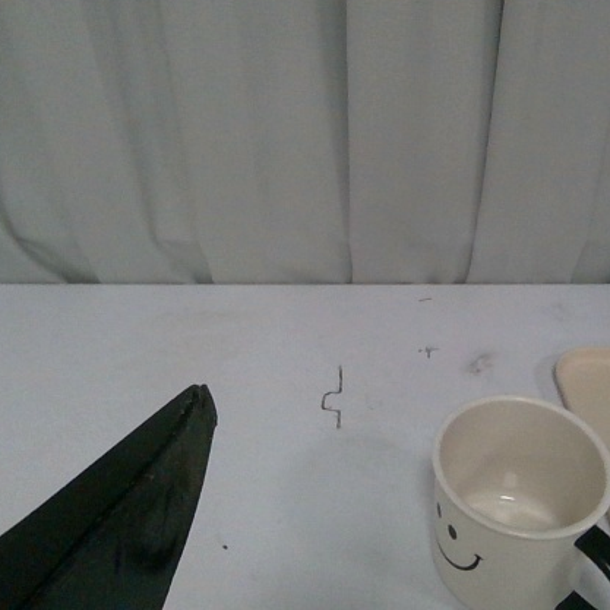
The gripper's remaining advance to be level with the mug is 18.3 centimetres.
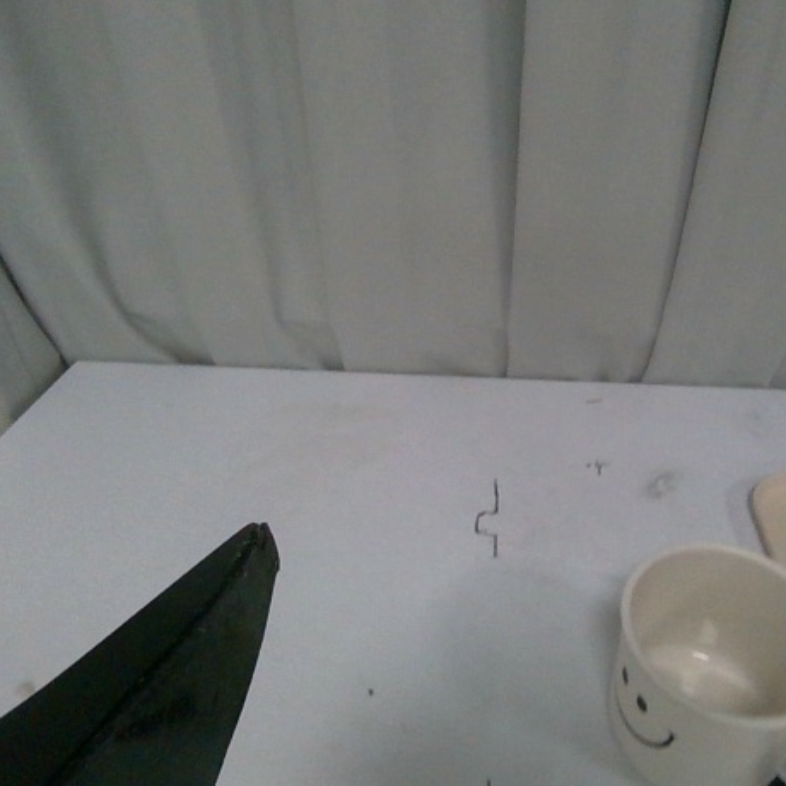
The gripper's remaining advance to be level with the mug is 17.3 centimetres.
